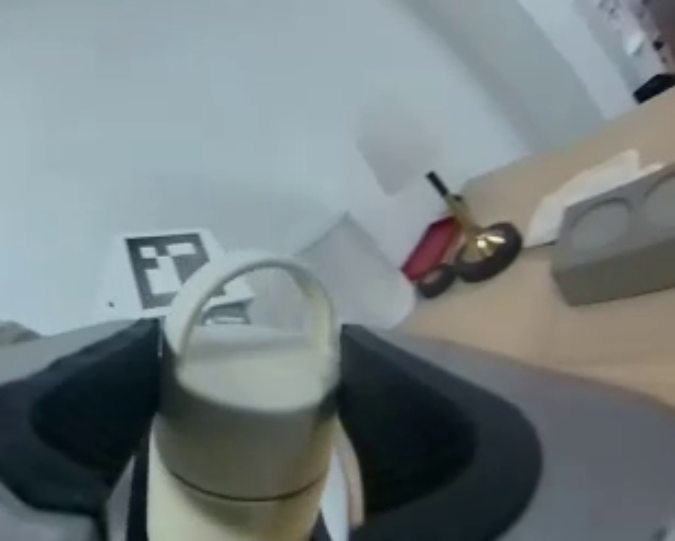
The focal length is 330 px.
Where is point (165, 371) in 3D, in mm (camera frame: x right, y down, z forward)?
(-48, 32, 91)

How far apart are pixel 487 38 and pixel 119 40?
47.37 inches

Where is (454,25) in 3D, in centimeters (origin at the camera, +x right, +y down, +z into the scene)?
(48.7, -84.5, 100.4)

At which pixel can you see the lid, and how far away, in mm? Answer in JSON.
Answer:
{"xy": [248, 377], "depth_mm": 94}

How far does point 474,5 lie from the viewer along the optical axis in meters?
0.92

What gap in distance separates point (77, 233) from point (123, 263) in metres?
0.52

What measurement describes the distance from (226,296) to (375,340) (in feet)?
0.39

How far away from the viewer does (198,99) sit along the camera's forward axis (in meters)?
0.62

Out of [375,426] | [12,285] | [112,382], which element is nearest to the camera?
[112,382]

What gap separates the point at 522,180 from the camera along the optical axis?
2.283ft

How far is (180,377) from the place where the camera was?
88mm

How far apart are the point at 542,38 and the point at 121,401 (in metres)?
1.36

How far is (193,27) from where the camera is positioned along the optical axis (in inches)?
23.87

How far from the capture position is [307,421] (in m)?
0.10

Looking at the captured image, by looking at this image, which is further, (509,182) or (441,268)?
(509,182)

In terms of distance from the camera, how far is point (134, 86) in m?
0.55

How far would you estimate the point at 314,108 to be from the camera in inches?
29.45

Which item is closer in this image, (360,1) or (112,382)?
(112,382)
